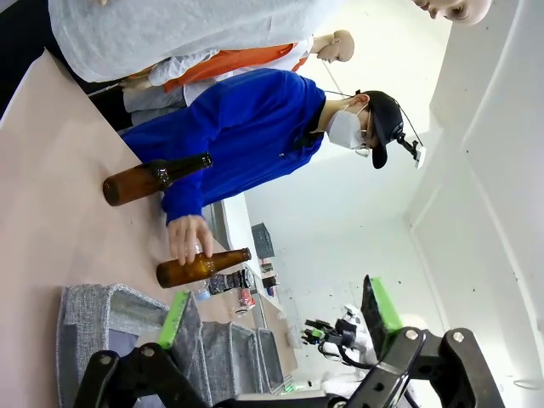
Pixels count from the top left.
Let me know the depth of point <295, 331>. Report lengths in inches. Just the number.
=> 115.6
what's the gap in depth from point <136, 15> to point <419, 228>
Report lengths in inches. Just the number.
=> 102.5
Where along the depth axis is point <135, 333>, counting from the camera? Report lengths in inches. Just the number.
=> 16.5
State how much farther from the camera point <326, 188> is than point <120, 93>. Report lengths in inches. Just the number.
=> 56.5
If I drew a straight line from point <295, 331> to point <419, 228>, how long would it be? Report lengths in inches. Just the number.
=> 64.9
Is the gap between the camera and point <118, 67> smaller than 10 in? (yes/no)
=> no
